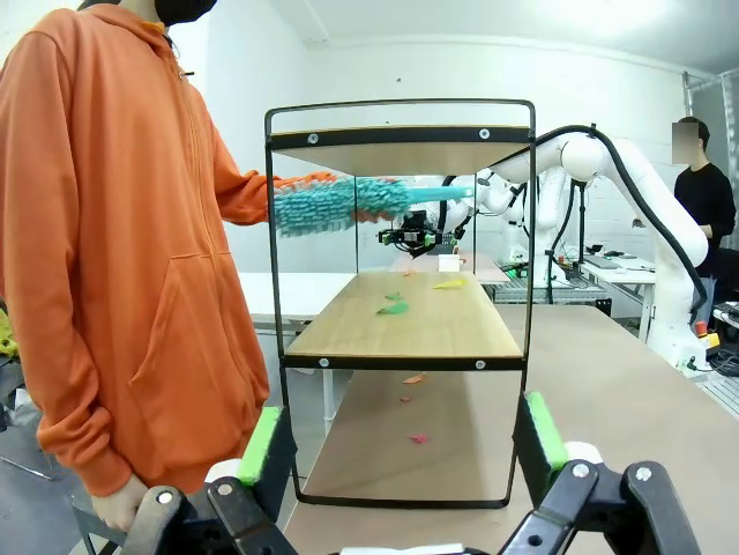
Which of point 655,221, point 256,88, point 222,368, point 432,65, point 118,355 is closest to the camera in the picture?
point 118,355

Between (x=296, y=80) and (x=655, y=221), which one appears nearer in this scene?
(x=655, y=221)

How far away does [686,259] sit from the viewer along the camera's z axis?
2.529 ft

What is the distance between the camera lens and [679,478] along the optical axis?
34.7 centimetres

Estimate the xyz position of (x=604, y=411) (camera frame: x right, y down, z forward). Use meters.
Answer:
(0.320, 0.158, 0.516)

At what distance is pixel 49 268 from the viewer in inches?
11.58

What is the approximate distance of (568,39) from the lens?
2965 mm

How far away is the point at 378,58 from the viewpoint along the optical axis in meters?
3.274

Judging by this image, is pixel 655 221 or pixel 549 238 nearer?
pixel 655 221

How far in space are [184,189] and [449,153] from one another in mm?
324

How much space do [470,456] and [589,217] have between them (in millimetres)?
3556

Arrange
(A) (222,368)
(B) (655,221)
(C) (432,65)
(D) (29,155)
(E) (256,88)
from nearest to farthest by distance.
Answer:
(D) (29,155), (A) (222,368), (B) (655,221), (E) (256,88), (C) (432,65)

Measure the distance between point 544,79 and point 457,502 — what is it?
3.840 m

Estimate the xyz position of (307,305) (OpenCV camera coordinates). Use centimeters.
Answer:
(-19.6, 1.9, 115.2)

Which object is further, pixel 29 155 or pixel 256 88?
pixel 256 88

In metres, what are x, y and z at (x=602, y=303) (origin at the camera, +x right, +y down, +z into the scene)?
(1.128, 0.023, 1.892)

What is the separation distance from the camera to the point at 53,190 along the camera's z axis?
0.289 meters

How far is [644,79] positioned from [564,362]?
3.982 metres

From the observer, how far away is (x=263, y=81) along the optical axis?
2430 millimetres

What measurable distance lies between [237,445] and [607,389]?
0.560 m

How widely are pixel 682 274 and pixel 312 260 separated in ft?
10.376

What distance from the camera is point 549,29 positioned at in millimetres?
2823

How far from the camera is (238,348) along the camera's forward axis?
1.916ft
